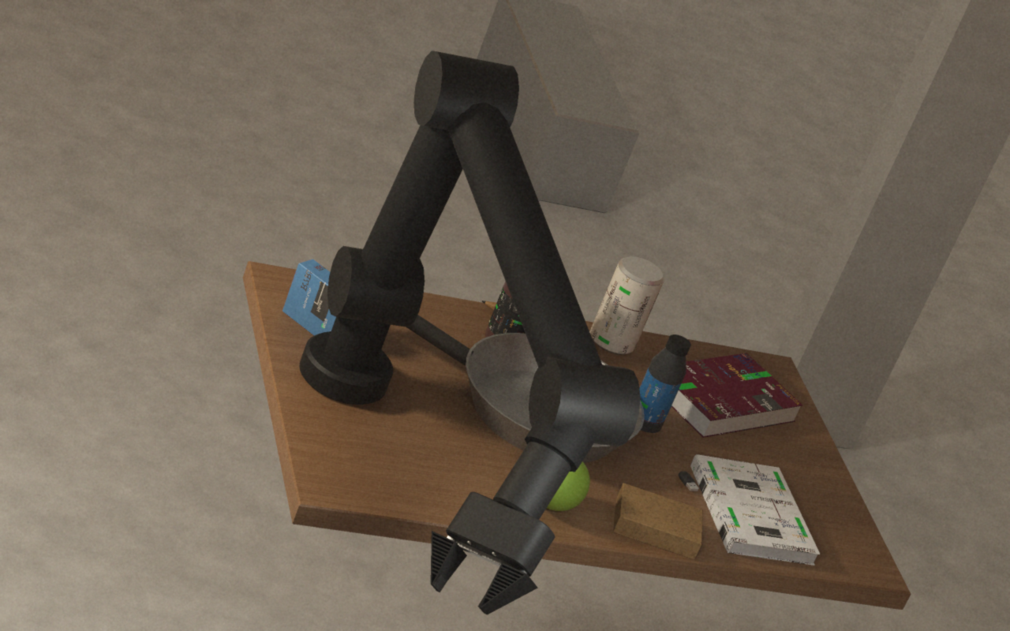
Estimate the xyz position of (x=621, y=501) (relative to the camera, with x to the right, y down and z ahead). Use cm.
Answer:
(14.1, 22.6, 298.0)

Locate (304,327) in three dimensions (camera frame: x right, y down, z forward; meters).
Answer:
(-0.254, 0.016, 3.117)

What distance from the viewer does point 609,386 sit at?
2.640m

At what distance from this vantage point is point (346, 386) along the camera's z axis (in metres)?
2.987

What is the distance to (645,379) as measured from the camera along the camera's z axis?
316.2cm

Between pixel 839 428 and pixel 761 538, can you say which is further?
pixel 839 428

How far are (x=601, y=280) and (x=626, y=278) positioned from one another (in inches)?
65.30

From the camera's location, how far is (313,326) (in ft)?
10.197

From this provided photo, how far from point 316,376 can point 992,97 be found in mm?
1747

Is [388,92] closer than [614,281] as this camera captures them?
No

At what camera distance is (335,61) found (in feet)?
17.607

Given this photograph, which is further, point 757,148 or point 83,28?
point 757,148

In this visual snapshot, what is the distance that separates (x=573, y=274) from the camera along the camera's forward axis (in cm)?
491.1

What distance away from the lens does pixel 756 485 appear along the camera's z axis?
312.6 centimetres

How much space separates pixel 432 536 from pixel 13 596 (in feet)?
3.663

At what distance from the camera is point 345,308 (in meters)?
2.938

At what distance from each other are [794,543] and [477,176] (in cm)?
66.3
